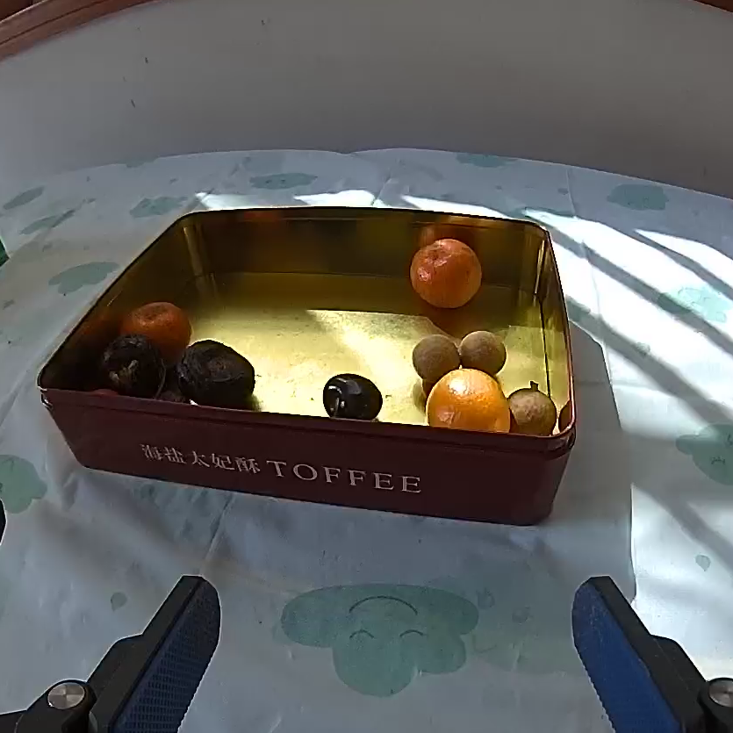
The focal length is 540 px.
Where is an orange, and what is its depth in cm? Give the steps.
Position in the image: (469, 399)
Opposite edges: (429, 395), (507, 403)
Size in the image = sqrt((507 - 429)**2 + (403 - 395)**2) = 78 px
Physical size ~ 3.4 cm
Depth = focal length * physical size / size in the image = 540 * 3.4 / 78 = 23.5 cm
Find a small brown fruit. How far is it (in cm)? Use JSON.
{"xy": [484, 352], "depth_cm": 26.1}
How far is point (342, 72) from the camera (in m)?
0.561
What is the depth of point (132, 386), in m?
0.241
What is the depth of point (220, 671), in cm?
17.5
